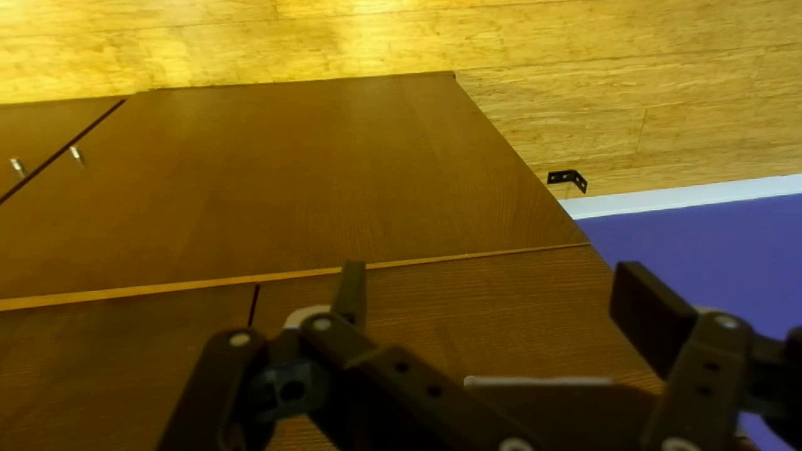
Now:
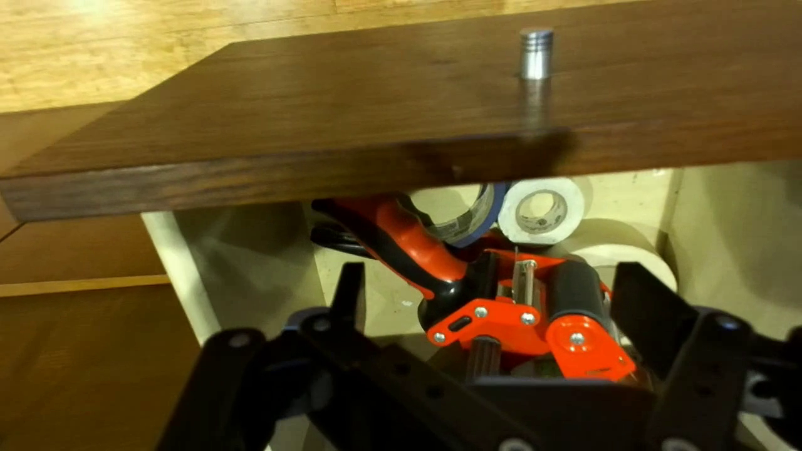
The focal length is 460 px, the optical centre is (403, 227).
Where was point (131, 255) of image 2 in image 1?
[85, 272]
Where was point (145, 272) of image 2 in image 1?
[104, 286]
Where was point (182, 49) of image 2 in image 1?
[112, 49]
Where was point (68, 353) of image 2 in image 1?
[34, 371]
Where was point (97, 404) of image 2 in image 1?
[75, 418]
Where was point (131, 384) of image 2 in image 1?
[108, 396]
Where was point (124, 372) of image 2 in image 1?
[99, 385]
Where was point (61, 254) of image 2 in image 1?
[7, 270]
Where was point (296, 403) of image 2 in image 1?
on the gripper
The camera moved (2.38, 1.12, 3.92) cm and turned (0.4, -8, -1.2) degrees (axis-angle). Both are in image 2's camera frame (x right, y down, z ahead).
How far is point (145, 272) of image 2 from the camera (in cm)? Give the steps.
Same point in image 1: (104, 286)
Lens distortion: small
Without the rotation = (104, 286) rotated by (-0.4, 8, 1.2) degrees = (187, 280)
Parallax in x = 187 - 145 = 42 px
Pixels from centre = 187 - 403 = -216 px
Depth = (focal length * move right - pixels from centre * move ahead) / parallax = (460 * 2.38 - (-216) * 3.92) / 42 = (1094.8 - (-846.72)) / 42 = 1941.52 / 42 = 46.2 cm
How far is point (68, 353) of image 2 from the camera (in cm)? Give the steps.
Same point in image 1: (34, 371)
Lens distortion: small
Without the rotation = (34, 371) rotated by (-0.4, 8, 1.2) degrees = (126, 355)
Parallax in x = 126 - 68 = 58 px
Pixels from centre = 126 - 403 = -277 px
Depth = (focal length * move right - pixels from centre * move ahead) / parallax = (460 * 2.38 - (-277) * 3.92) / 58 = (1094.8 - (-1085.84)) / 58 = 2180.64 / 58 = 37.6 cm
